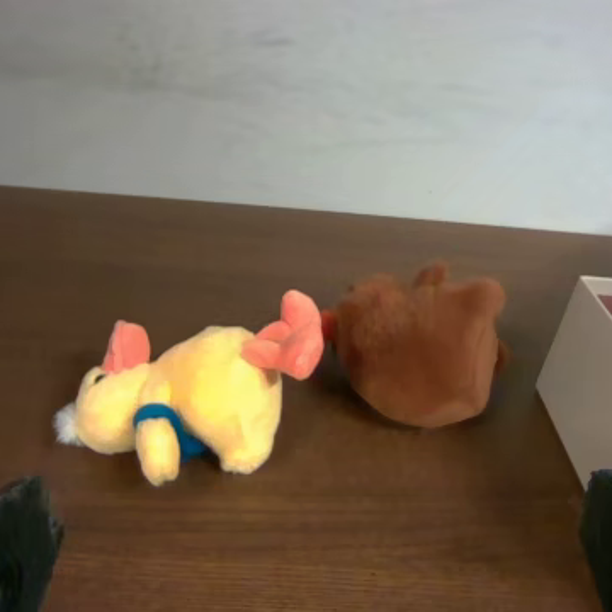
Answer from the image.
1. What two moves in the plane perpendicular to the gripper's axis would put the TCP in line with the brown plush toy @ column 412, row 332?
2.0 in to the right / 3.4 in down
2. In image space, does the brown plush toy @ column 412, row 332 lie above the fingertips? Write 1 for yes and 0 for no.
1
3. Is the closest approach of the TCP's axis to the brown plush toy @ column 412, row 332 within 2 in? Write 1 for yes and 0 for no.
0
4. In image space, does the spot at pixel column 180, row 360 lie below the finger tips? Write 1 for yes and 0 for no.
0
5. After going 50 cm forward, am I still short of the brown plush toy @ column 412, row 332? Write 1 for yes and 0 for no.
0
